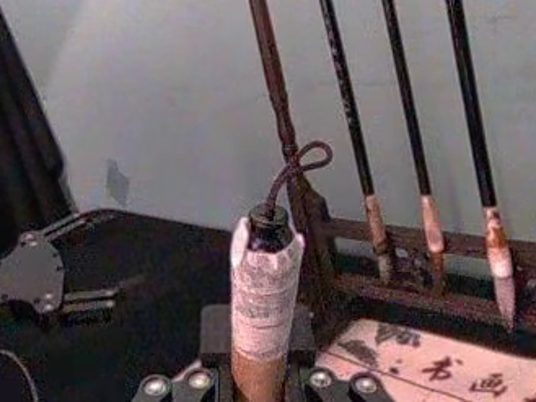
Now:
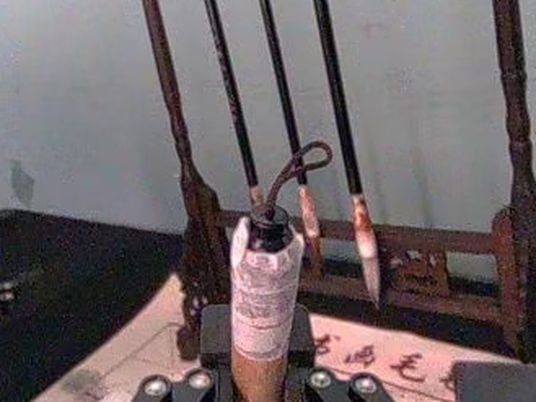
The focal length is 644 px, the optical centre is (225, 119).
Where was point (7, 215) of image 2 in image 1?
[106, 218]
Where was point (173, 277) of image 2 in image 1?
hidden
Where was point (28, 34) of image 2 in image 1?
[126, 33]
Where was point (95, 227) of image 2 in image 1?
[192, 230]
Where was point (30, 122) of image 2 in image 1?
[126, 123]
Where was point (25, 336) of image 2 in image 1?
[125, 343]
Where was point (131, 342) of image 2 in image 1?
hidden
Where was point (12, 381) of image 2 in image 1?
[114, 391]
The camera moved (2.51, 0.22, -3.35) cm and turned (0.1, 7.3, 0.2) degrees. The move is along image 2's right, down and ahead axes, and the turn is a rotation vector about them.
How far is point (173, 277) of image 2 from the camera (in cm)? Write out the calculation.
Match in image 1: hidden, so can't triangulate
Depth by eye ≈ 65.3 cm
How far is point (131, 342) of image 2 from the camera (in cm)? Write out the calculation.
Match in image 1: hidden, so can't triangulate
Depth by eye ≈ 56.1 cm
